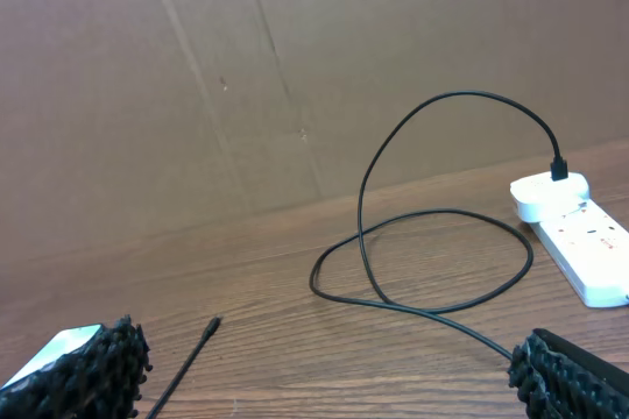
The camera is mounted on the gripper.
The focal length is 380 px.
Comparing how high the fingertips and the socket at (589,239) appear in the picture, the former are lower.
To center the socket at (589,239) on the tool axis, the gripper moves 22.2 cm right and 9.5 cm down.
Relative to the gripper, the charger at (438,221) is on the right.
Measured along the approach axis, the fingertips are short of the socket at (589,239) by 22.6 cm.
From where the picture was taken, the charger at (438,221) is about 48.8 cm away.
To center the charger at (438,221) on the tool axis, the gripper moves 12.2 cm right and 14.8 cm down.
